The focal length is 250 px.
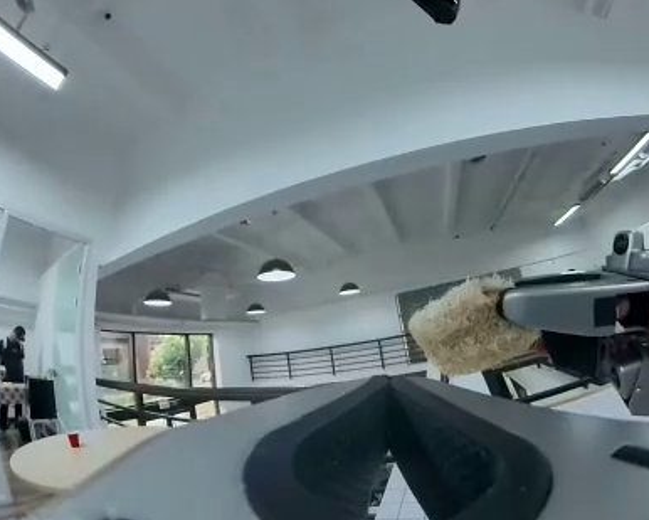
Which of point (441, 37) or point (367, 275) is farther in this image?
point (367, 275)

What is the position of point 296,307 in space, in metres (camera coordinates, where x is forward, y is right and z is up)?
(7.656, -0.843, -1.396)

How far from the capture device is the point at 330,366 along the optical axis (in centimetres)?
713.3

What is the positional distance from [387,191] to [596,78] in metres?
3.79

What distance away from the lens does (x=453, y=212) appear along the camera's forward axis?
530.2 cm

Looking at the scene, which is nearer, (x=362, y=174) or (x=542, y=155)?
(x=362, y=174)

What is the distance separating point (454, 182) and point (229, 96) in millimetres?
3842

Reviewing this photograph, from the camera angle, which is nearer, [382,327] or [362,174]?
[362,174]

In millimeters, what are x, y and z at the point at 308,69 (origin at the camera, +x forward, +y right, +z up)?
(1828, -199, 1548)

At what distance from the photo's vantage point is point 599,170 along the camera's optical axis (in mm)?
3108

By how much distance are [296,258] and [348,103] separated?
5.56m

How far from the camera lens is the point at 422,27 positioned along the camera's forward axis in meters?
1.48

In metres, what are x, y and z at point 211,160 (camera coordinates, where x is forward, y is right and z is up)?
(1.997, -0.948, 0.790)

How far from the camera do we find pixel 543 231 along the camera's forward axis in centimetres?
553.0

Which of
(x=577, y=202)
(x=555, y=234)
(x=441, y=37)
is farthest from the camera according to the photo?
(x=555, y=234)

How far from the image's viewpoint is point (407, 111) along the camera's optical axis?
138.5 cm

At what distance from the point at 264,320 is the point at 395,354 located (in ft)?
13.39

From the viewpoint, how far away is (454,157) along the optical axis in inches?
52.99

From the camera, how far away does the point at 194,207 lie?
1.93 m

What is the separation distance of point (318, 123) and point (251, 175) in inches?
23.00

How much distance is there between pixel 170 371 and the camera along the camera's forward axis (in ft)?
20.84

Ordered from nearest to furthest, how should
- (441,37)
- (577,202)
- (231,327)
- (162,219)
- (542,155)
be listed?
(441,37)
(162,219)
(542,155)
(577,202)
(231,327)

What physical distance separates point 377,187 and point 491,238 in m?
4.13
